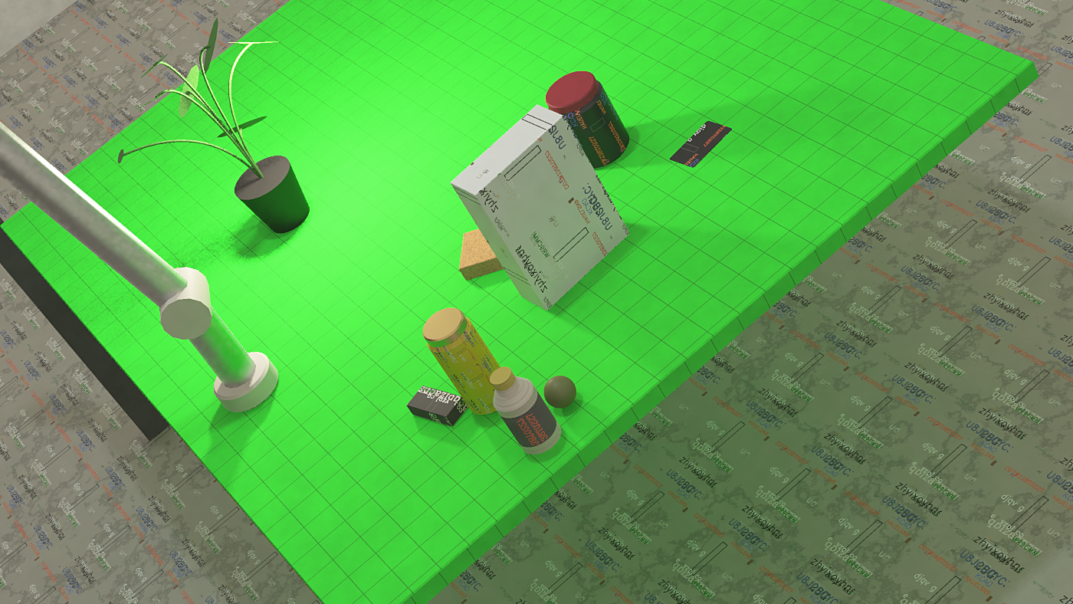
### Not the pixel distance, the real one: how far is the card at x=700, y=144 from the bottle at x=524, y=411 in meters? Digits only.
0.57

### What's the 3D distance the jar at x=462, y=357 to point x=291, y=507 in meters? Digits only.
0.33

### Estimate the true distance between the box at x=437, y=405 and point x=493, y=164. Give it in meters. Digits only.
0.33

